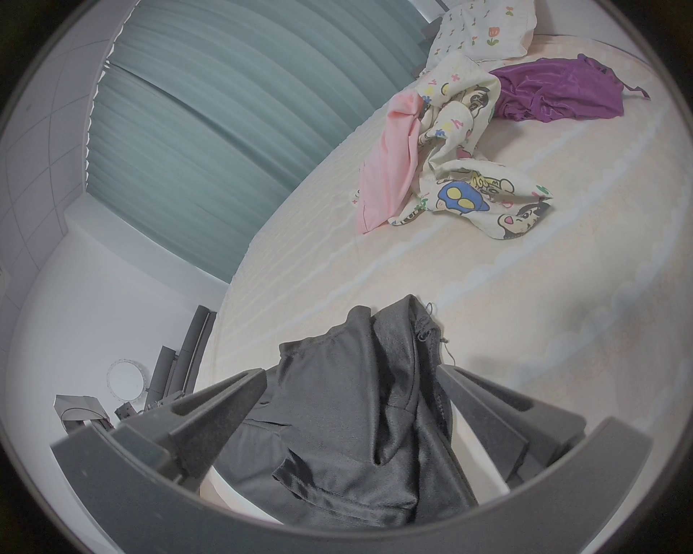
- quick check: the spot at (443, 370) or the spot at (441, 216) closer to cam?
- The spot at (443, 370)
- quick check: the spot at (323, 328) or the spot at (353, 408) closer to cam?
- The spot at (353, 408)
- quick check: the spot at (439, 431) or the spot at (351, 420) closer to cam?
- The spot at (439, 431)
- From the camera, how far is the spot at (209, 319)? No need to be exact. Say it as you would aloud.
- One hundred ninety-four centimetres
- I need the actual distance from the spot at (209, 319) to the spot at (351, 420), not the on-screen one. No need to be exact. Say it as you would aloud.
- Two hundred fifty centimetres
